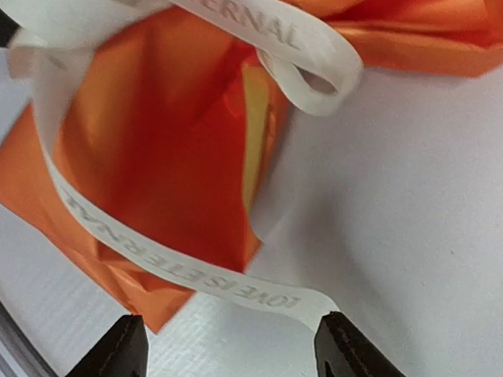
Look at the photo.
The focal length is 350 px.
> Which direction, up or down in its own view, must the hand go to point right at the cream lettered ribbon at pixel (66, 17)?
up
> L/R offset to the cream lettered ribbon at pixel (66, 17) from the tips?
left 5.6 cm
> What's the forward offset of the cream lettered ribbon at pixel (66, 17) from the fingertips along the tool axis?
5.0 cm
